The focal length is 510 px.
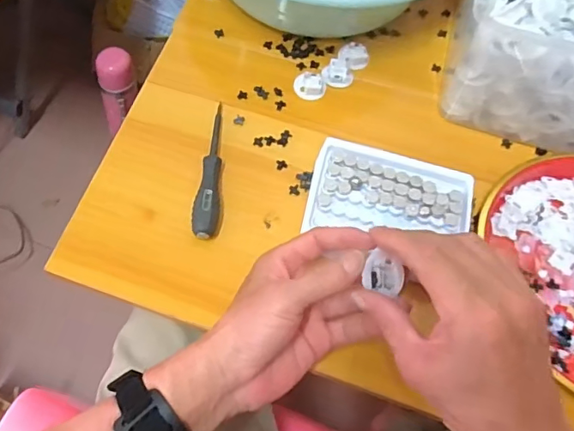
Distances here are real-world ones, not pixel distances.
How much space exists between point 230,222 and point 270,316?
0.14 metres

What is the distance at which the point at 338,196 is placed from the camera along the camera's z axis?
0.44 m

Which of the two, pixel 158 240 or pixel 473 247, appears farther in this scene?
pixel 158 240

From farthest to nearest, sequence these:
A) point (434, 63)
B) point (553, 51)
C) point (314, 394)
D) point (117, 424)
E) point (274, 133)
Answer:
1. point (314, 394)
2. point (434, 63)
3. point (274, 133)
4. point (553, 51)
5. point (117, 424)

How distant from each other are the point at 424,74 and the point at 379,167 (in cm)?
15.7

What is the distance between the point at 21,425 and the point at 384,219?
1.047 feet

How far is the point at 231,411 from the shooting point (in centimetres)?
34.8

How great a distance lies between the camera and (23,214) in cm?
96.5

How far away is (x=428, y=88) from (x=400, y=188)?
154mm

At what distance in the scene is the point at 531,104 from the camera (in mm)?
481

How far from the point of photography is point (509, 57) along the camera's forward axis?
0.43 metres

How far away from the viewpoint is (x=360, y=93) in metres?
0.53

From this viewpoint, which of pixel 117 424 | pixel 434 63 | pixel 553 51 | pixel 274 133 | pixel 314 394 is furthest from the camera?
pixel 314 394

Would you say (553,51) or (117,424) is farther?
(553,51)

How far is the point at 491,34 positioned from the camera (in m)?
0.42

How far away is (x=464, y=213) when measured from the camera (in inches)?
17.63

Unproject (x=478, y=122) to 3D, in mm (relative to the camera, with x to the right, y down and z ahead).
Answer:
(182, -93, 519)

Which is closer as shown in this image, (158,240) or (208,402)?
(208,402)

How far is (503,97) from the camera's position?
0.47 metres

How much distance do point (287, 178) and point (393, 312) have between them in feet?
0.59

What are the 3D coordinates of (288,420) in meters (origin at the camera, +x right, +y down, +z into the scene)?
(-0.002, 0.213, 0.562)

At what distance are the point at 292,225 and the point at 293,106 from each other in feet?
0.42

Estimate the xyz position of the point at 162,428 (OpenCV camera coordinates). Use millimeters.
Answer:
(-79, 132, 321)
